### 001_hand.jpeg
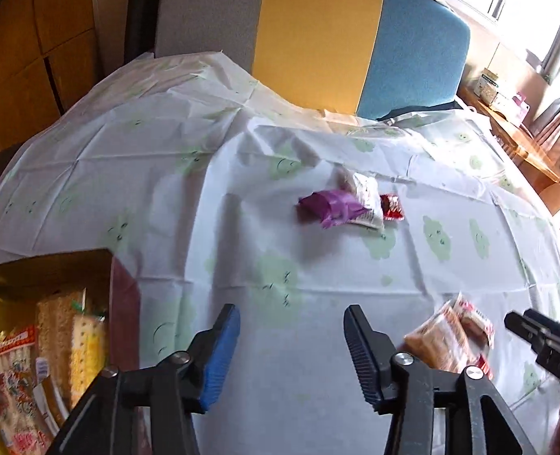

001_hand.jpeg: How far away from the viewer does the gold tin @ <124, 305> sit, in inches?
6.2

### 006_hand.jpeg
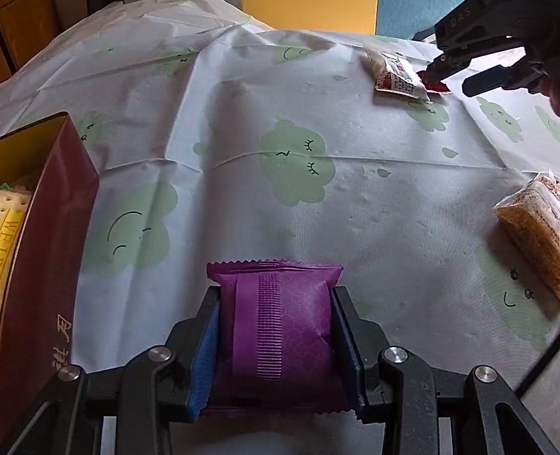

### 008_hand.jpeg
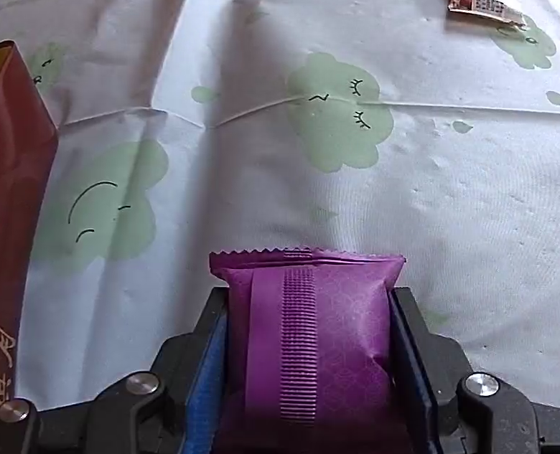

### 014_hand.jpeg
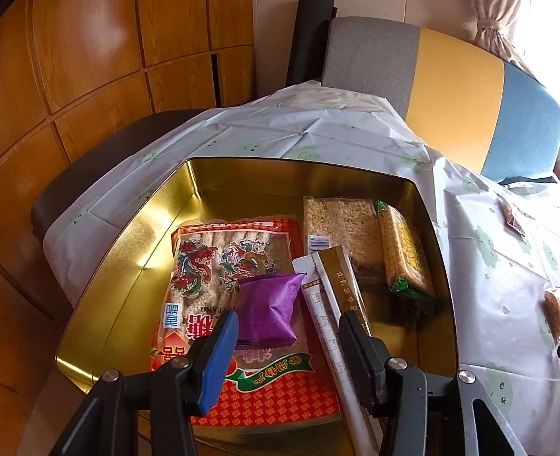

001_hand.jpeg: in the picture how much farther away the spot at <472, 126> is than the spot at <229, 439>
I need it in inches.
18.6

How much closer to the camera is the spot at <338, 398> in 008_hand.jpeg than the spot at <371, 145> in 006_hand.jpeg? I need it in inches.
3.9

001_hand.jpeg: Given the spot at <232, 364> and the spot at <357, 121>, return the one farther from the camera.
spot at <357, 121>

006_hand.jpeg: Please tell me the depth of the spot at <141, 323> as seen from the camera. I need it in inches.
4.9

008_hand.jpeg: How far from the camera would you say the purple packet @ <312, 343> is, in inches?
3.8

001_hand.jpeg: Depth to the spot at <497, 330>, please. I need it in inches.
8.2

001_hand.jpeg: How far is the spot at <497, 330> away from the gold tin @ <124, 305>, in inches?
16.0

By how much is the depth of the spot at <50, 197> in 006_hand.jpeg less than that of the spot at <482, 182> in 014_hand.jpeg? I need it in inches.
9.1

